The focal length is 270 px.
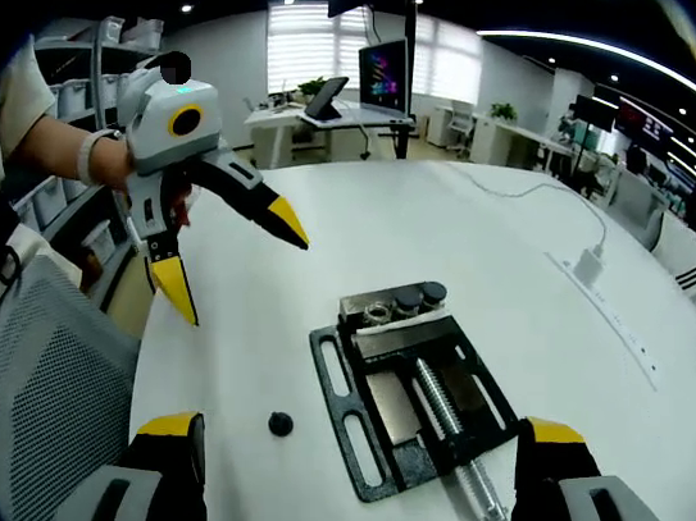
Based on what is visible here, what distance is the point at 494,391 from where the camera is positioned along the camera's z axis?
17.9cm

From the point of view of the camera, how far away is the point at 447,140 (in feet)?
12.850

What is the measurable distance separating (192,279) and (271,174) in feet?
1.187

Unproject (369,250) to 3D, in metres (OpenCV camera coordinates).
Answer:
(0.027, -0.013, 0.342)

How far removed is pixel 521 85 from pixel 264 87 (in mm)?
4471

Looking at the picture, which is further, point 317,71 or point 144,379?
point 317,71

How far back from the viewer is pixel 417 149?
384.5 cm

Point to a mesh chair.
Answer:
(22,388)

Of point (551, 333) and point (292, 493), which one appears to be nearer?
point (292, 493)

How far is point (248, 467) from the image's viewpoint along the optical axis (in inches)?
5.37

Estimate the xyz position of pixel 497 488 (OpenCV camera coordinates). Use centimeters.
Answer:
(10.7, 15.7, 11.8)

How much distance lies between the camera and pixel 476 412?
0.149 m

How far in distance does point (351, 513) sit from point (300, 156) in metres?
3.570

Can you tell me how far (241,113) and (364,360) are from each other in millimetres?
4383

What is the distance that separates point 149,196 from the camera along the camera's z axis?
0.520 ft

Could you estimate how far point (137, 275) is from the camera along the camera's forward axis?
1.463 metres

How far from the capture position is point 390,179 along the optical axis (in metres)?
0.554

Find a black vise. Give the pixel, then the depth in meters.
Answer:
(406, 394), 0.164 meters
